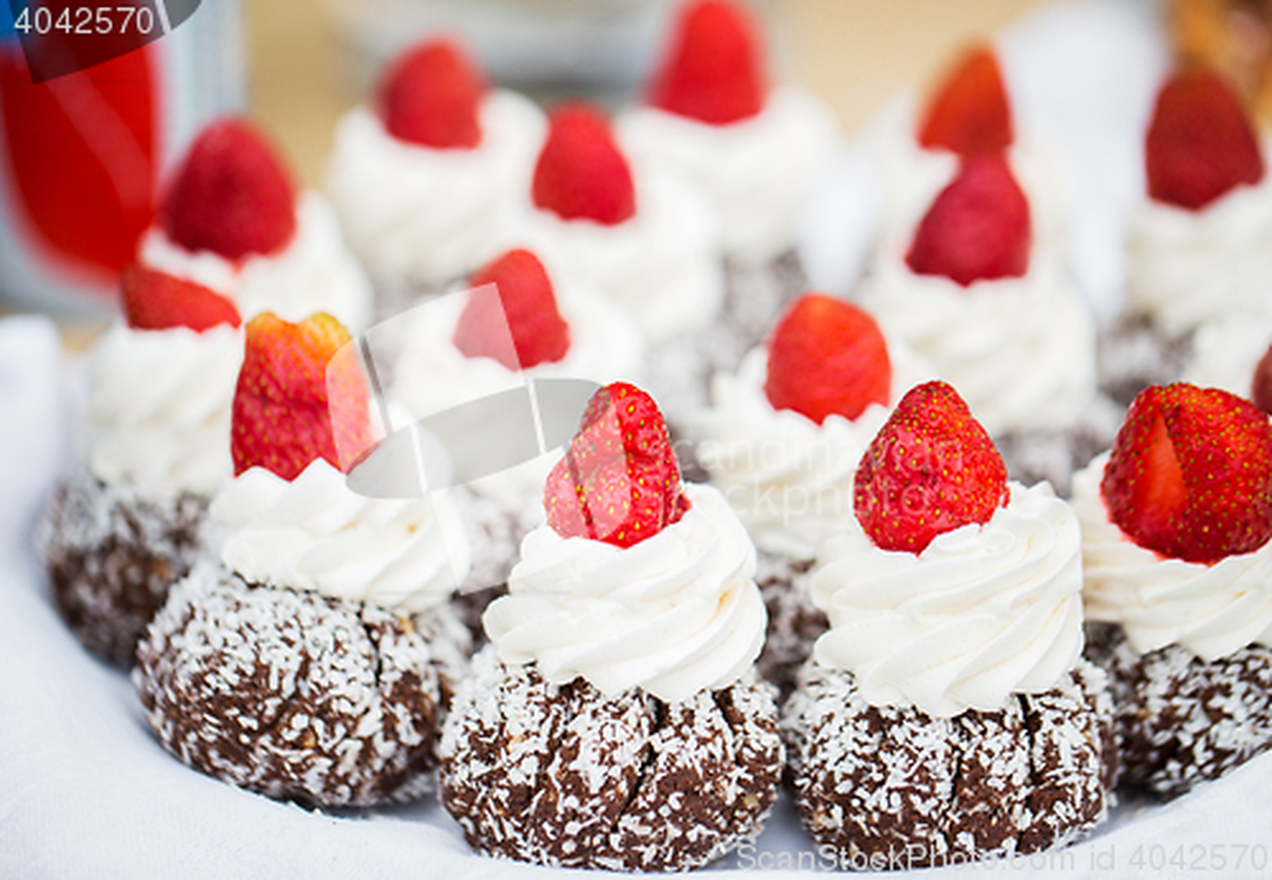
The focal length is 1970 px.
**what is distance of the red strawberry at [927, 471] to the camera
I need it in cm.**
about 30.4 centimeters

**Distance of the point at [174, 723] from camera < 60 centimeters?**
yes

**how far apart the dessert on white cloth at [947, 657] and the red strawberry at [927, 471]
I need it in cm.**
about 2.9 centimeters

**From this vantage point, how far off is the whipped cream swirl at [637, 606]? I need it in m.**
about 0.308 meters

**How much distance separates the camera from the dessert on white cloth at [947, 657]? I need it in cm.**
about 30.8 centimeters

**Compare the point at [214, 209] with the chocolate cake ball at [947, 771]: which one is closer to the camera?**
the chocolate cake ball at [947, 771]

